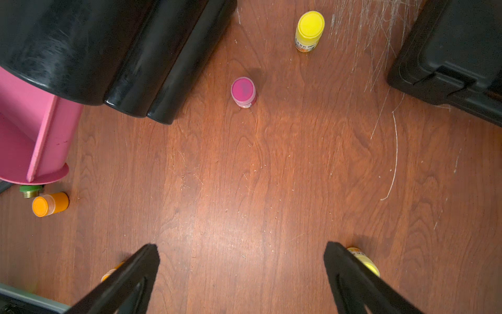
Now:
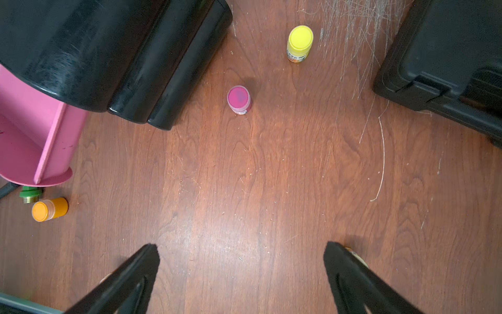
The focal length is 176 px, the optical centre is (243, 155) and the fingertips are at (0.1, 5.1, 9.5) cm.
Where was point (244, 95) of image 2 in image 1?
[248, 87]
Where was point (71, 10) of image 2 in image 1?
out of view
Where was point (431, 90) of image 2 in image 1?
[455, 82]
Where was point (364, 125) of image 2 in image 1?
[376, 120]
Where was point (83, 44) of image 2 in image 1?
[73, 29]
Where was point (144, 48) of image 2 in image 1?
[142, 36]
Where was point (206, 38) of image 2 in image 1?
[208, 25]
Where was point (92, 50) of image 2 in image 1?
[84, 36]
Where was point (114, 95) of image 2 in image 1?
[110, 87]
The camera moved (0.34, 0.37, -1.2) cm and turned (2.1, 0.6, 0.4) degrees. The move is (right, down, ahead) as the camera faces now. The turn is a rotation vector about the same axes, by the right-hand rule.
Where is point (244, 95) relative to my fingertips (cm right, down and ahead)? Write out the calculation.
Same point in image 1: (248, 87)
Lens distortion: small
Without the rotation = (248, 87) rotated by (-2.1, -0.6, -0.4) degrees = (246, 94)
Shift in x = 246 - 244 = 2 px, too small to triangulate
Depth by eye ~ 25.1 cm
Right of the camera ~ 0.0 cm
Down from the camera ~ -7.9 cm
From the fingertips = (right, down, depth) - fingertips = (0.0, -7.9, 25.1) - (0.1, 5.1, 9.5) = (-0.1, -13.0, 15.6) cm
If I closed now, would that point be between the fingertips? no
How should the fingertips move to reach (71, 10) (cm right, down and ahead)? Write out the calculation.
Same point in image 1: out of view, so can't triangulate
Depth by eye ~ 12.8 cm
Right of the camera ~ -12.6 cm
Down from the camera ~ -9.8 cm
From the fingertips = (right, down, depth) - fingertips = (-12.6, -9.8, 12.8) - (0.1, 5.1, 9.5) = (-12.7, -14.9, 3.3) cm
If I closed now, would that point be between the fingertips? no
